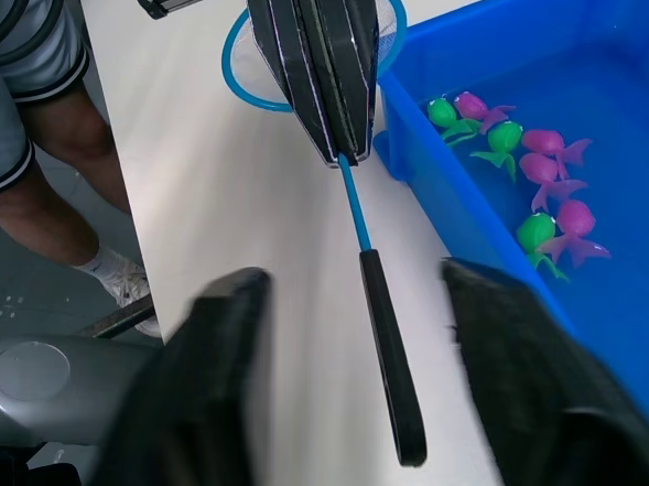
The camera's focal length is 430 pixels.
**Question:** Of the two, the point at x=520, y=266 and the point at x=562, y=162, which is closest to the camera?
**Answer:** The point at x=520, y=266 is nearer.

**Question:** depth of the point at x=269, y=231
Report lengths in metres.
**Answer:** 0.283 meters from the camera.

**Question:** How far is the point at x=219, y=219 from where the picture was taken? Report lengths in metres.
**Answer:** The camera is 0.296 meters from the point at x=219, y=219.

